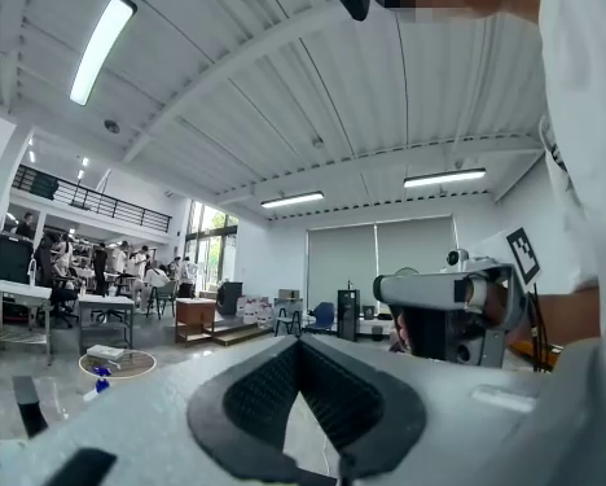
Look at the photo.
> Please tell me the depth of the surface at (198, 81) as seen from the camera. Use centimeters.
~127.0 cm.
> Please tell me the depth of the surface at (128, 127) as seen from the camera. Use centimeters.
~171.5 cm.
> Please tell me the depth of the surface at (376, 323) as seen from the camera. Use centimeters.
~384.4 cm.
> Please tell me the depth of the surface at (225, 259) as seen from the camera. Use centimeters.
~485.0 cm.
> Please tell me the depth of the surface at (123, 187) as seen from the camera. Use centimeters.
~446.0 cm.
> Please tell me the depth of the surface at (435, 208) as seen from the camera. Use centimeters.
~382.1 cm.
